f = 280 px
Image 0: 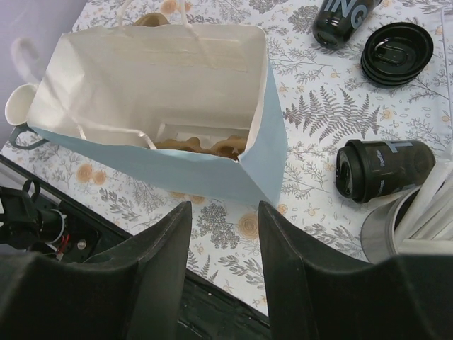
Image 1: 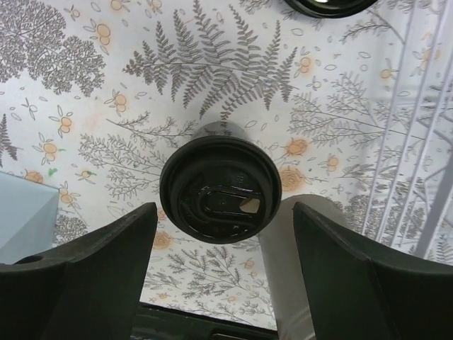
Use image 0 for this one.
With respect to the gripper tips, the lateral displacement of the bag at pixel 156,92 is 4 in to the left.
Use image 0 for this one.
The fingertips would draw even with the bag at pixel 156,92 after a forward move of 10 in.
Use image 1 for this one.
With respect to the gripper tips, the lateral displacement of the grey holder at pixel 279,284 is 2 in to the right.
